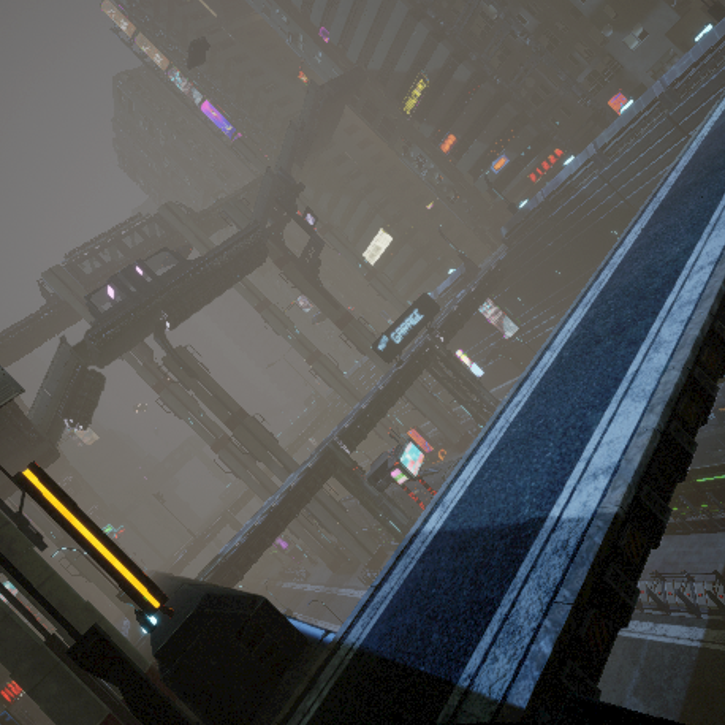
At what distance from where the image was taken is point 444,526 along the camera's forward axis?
8.81m

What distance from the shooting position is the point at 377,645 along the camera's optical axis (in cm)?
732

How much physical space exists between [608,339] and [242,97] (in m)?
82.6

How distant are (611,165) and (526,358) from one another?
77.7 ft

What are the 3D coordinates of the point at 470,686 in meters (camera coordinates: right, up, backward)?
(1.09, -3.25, -5.16)

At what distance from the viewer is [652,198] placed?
1671 centimetres

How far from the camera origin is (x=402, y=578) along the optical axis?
843 centimetres

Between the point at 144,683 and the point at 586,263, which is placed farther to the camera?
the point at 586,263

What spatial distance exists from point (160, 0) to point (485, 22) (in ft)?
171

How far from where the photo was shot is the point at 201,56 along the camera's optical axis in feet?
170

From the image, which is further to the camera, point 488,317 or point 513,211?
point 488,317

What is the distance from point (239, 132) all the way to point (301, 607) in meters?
66.5

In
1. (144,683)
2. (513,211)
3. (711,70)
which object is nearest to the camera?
(144,683)

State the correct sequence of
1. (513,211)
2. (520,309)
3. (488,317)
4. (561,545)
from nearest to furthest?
(561,545) → (513,211) → (520,309) → (488,317)

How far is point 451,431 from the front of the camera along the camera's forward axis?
176 feet

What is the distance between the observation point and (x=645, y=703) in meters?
17.5

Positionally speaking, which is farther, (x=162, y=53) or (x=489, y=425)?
(x=162, y=53)

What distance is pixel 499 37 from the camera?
164ft

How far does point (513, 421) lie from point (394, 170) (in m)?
74.9

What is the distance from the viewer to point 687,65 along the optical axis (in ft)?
108

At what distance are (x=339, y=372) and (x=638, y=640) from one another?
153 ft

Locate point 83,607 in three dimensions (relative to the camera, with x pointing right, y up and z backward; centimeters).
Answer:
(-736, -644, -1328)

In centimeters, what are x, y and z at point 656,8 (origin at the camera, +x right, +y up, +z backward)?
(2395, 2888, -4145)
